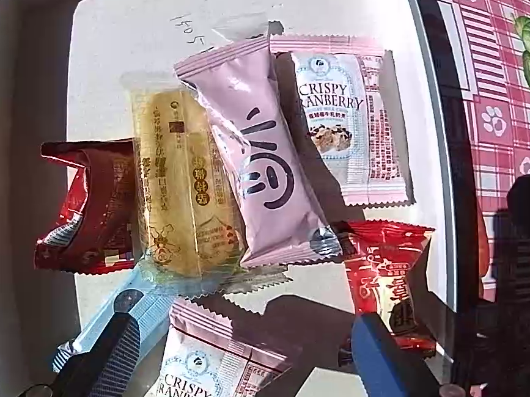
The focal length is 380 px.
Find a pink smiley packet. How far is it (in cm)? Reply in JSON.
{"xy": [231, 79], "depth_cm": 14.1}
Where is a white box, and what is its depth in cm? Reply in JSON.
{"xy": [78, 18], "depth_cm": 16.7}
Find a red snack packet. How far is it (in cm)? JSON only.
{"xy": [92, 239], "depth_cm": 14.5}
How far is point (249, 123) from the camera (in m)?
0.137
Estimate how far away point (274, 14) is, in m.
0.171
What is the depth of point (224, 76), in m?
0.141
